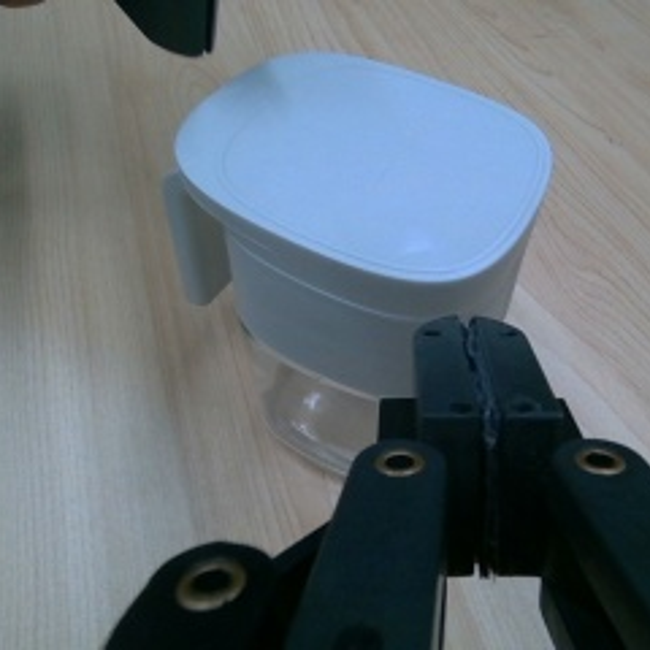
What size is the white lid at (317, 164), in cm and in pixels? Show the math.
True span ≈ 8.5 cm
Endpoints: (188, 121), (522, 233)
Apparent span = √((522 - 188)² + (233 - 121)²) = 352 px
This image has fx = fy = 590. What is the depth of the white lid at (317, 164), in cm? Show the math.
Distance from the camera = focal length · true span / apparent span = 590 · 8.5 / 352 = 14.2 cm
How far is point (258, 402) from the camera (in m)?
0.224
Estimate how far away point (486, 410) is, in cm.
8.4
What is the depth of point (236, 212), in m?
0.128
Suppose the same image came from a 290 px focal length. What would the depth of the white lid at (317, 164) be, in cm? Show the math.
Distance from the camera = focal length · true span / apparent span = 290 · 8.5 / 352 = 7.0 cm
